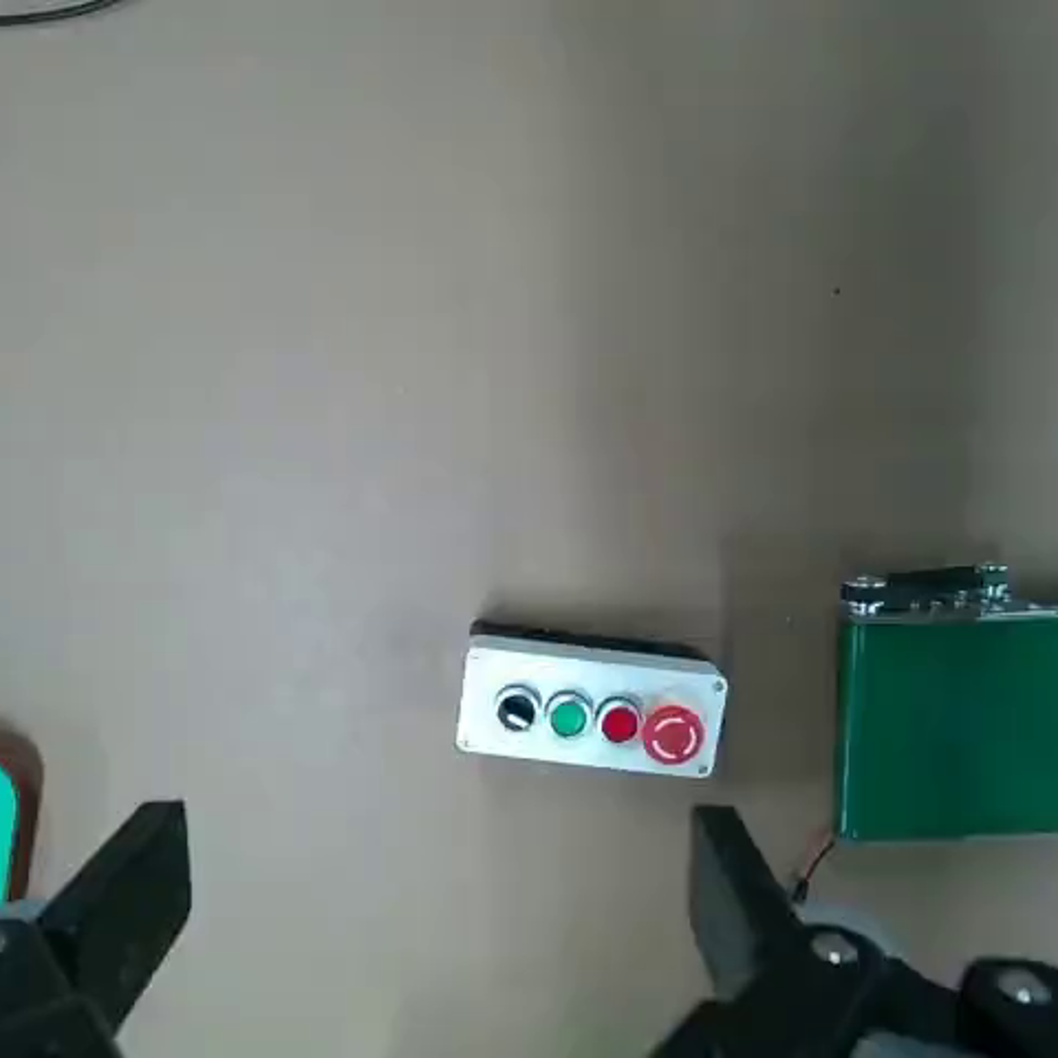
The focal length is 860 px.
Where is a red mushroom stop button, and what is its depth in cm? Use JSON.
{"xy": [675, 732], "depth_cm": 53.9}
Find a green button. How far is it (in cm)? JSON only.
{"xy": [567, 715], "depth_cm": 54.7}
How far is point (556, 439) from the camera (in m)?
0.593
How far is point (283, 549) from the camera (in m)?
0.605
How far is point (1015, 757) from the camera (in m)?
0.568
